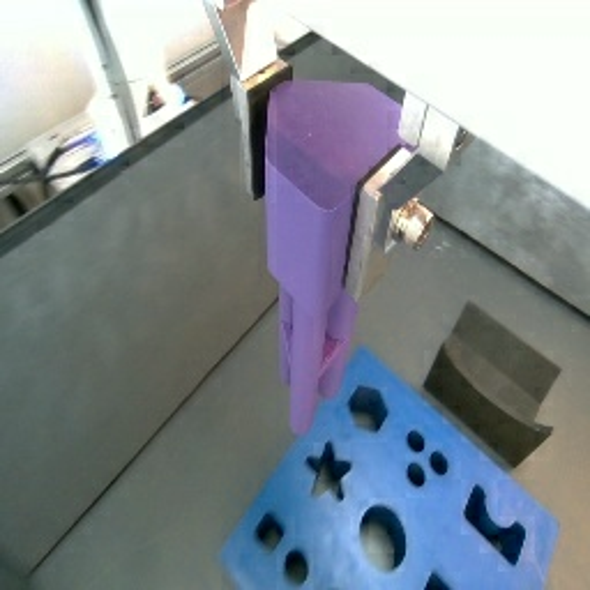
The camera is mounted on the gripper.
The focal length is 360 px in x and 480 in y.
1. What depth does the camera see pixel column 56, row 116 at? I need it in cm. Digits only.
73.2
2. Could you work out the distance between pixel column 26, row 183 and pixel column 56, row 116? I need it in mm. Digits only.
160
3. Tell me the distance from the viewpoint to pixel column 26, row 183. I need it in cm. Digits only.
63.4
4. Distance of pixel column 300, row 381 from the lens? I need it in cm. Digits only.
20.1
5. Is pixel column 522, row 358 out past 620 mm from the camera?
no
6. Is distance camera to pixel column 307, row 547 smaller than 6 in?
no
